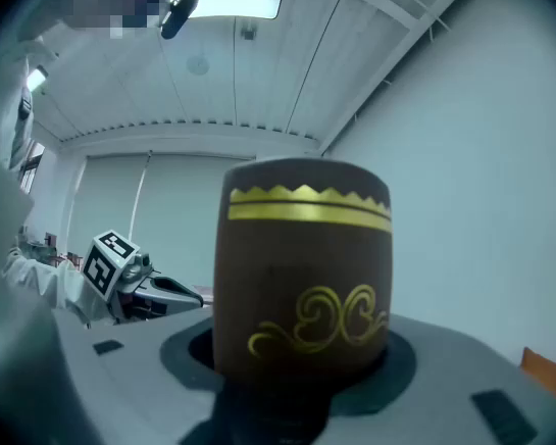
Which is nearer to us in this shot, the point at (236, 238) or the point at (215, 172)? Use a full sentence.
In this photo, of the point at (236, 238) and the point at (215, 172), the one closer to the camera is the point at (236, 238).
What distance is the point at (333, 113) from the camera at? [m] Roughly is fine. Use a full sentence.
The camera sees the point at (333, 113) at a depth of 1.6 m.
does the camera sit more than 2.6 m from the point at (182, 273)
No.
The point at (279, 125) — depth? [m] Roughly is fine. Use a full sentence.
From the look of it, the point at (279, 125) is 1.9 m from the camera.
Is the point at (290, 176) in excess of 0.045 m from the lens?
Yes.
